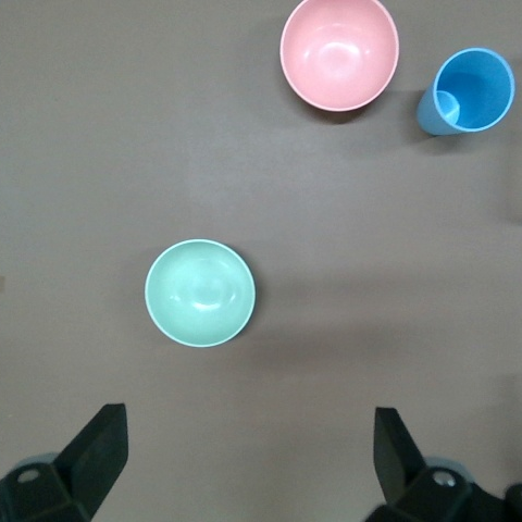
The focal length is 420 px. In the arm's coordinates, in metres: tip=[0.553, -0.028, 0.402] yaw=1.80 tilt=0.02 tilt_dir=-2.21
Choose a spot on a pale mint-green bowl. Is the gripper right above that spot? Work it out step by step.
Pale mint-green bowl: at (198, 287)
Where the gripper would land: (275, 277)
Offset right in the picture ~ -0.103 m
Offset up in the picture ~ -0.012 m
Picture right, in the arm's axes = (cos(yaw), sin(yaw)) = (cos(1.80), sin(1.80)) = (-0.227, 0.974)
Picture up, in the arm's axes = (-sin(yaw), cos(yaw)) = (-0.974, -0.227)
Move = offset right * picture right + offset up * picture up = -0.103 * (-0.227, 0.974) + (-0.012) * (-0.974, -0.227) = (0.035, -0.098) m
Goal = tip + move = (0.553, -0.028) + (0.035, -0.098) = (0.588, -0.126) m
Distance to move = sqrt(0.035**2 + (-0.098)**2) = 0.104 m
Lined up (within 0.02 m)? 0.104 >= 0.02, so no
